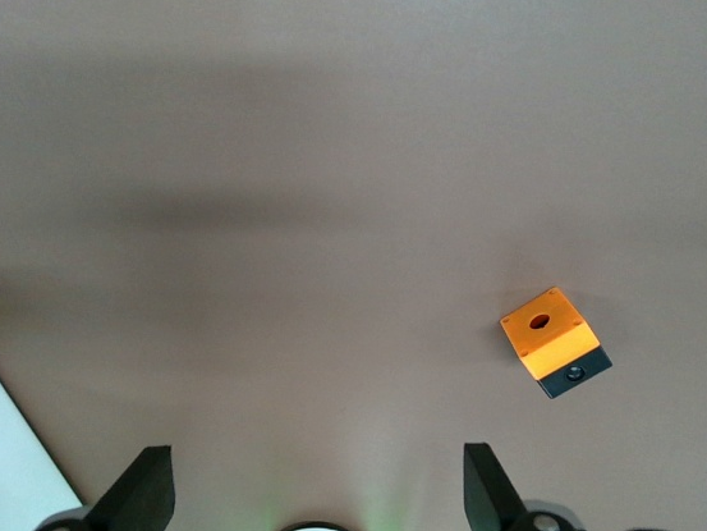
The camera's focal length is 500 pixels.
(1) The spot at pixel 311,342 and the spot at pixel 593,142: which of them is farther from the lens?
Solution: The spot at pixel 311,342
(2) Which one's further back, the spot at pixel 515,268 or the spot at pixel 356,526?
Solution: The spot at pixel 356,526
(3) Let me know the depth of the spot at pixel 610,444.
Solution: 63.3 cm
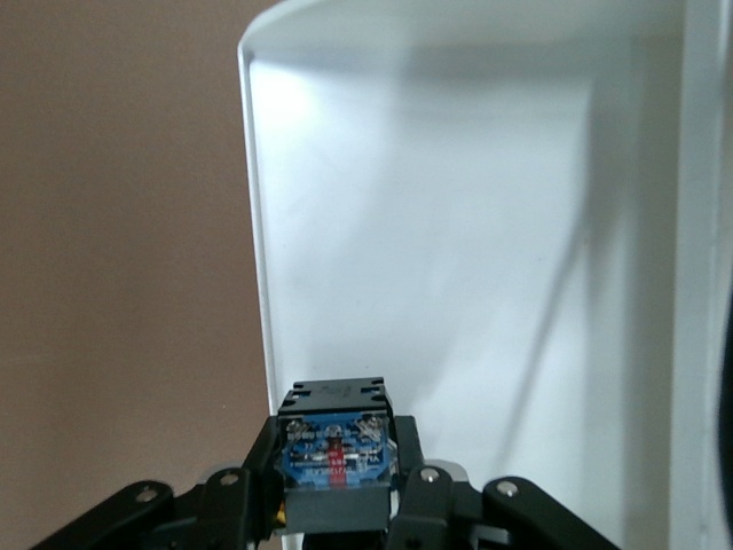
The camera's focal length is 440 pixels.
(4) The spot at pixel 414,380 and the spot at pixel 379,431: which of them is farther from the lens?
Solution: The spot at pixel 414,380
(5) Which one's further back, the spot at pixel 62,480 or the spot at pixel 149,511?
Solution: The spot at pixel 62,480
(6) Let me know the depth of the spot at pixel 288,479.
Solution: 13.0 cm
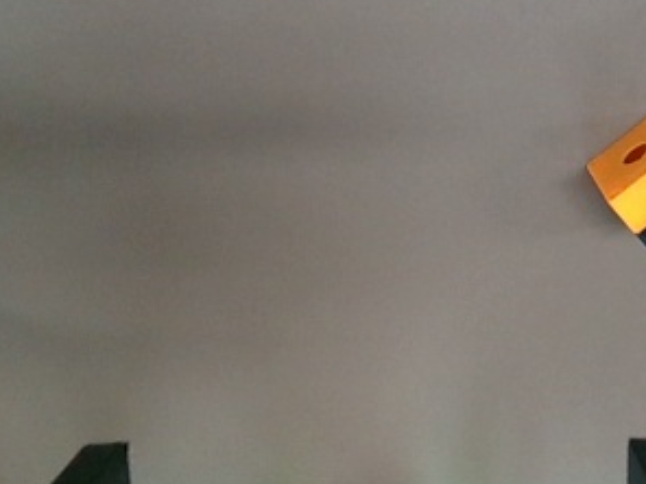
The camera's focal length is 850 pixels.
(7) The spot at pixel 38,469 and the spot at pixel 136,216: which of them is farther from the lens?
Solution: The spot at pixel 38,469
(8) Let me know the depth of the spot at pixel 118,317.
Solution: 72.0 cm
